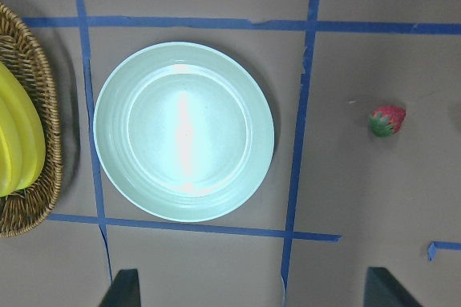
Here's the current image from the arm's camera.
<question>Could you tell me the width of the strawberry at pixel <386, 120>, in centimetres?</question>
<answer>Best guess: 3.1 centimetres.</answer>
